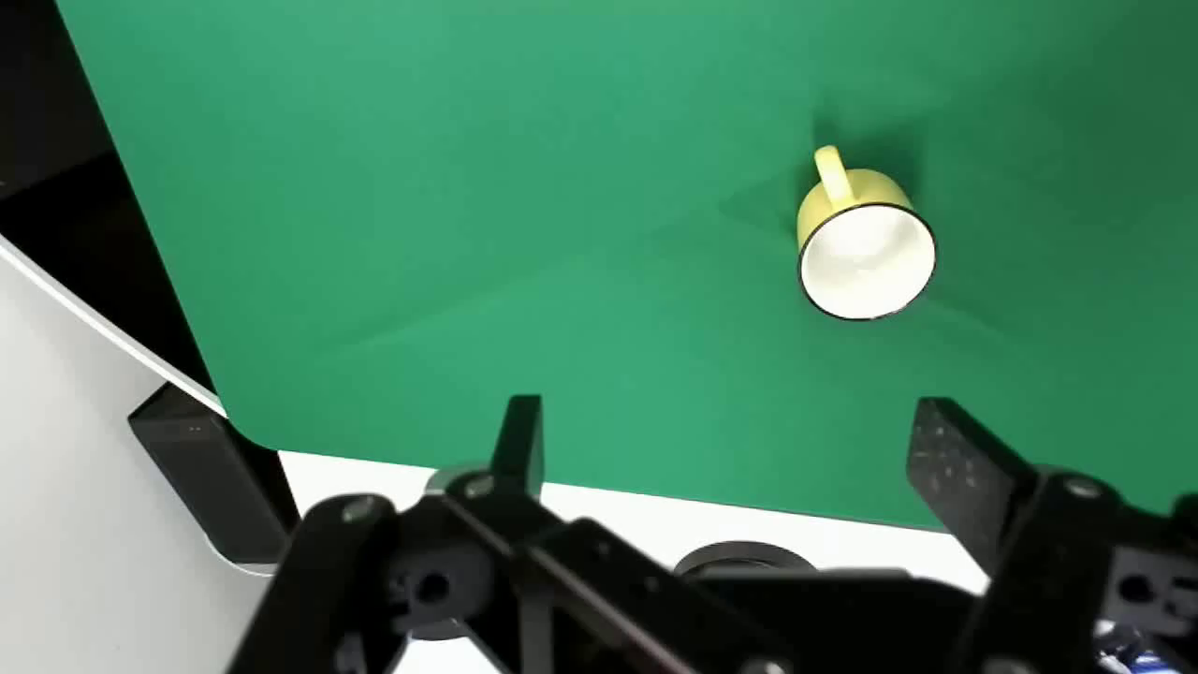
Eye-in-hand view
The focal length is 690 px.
- How wide is the mug, so I know how far to open the claw?
(1) 0.074 meters
(2) 0.053 meters
(3) 0.037 meters
(4) 0.105 meters
- 4
- How far off is the mug from whoever took this picture?
(1) 0.322 meters
(2) 0.555 meters
- 2
